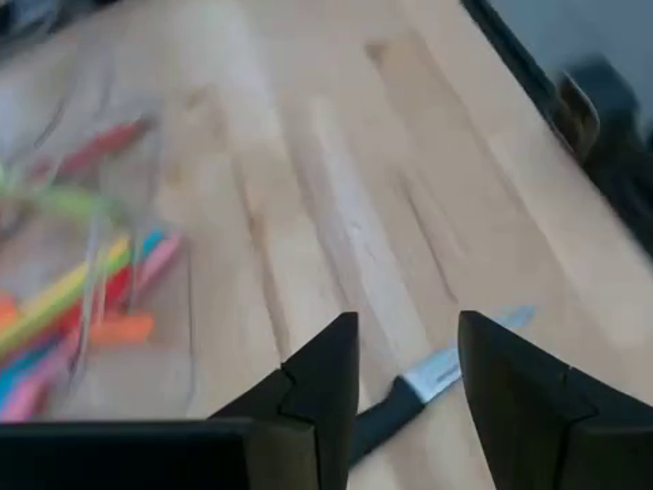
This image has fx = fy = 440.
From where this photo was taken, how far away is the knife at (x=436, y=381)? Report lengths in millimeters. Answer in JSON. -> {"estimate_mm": 247}
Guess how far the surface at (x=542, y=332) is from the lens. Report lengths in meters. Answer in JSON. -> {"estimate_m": 0.243}
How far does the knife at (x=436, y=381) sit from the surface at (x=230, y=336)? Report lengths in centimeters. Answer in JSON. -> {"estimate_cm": 14.1}
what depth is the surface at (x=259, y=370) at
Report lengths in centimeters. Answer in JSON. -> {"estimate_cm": 28.9}
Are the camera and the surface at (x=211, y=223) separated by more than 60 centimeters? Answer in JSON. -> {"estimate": false}
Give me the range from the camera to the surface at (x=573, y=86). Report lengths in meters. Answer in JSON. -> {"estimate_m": 0.249}
